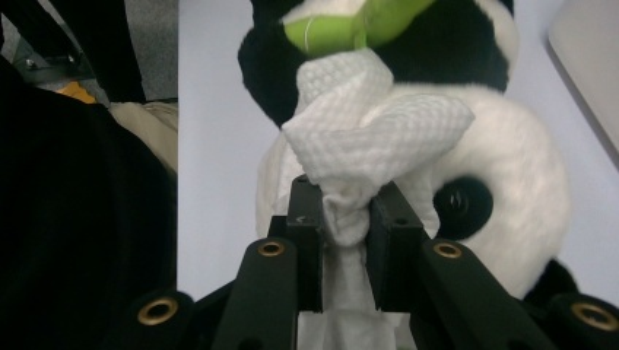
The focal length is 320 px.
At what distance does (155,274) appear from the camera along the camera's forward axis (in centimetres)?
28.7

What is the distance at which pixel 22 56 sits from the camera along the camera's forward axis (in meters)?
1.20

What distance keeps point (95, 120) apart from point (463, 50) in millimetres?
330

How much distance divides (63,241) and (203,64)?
0.584ft

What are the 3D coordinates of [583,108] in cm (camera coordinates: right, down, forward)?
(22.4, -5.5, 25.6)

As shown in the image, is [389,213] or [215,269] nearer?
[389,213]

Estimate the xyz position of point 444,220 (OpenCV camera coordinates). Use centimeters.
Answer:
(5.0, 1.6, 11.5)

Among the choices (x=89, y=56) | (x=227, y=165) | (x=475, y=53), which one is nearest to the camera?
(x=475, y=53)

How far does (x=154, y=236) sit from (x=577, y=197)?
34.5 cm

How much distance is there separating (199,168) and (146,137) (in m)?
0.16

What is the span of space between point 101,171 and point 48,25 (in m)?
1.25

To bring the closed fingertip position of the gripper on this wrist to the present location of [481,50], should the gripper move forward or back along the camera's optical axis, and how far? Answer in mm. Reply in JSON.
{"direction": "forward", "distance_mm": 24}

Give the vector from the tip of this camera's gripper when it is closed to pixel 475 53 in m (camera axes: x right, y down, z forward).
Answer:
(0.064, -0.062, 0.025)

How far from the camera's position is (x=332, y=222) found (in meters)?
0.09

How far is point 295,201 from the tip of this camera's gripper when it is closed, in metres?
0.03

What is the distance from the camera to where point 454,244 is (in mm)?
72

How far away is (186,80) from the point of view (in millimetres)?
266

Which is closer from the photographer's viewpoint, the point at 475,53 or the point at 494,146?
the point at 494,146

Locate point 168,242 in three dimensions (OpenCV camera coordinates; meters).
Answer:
(-0.136, 0.065, 0.307)

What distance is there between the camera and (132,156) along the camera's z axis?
0.31m

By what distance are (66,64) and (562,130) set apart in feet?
4.95

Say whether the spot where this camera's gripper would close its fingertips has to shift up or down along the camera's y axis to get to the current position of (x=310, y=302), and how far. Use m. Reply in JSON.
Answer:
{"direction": "down", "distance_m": 0.023}

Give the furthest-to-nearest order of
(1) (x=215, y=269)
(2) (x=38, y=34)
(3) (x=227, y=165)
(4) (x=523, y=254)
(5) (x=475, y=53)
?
(2) (x=38, y=34)
(3) (x=227, y=165)
(1) (x=215, y=269)
(5) (x=475, y=53)
(4) (x=523, y=254)

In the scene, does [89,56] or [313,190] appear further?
[89,56]

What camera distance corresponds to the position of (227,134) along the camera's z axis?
0.24m

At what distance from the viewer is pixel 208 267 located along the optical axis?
0.20 metres

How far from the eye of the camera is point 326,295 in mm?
91
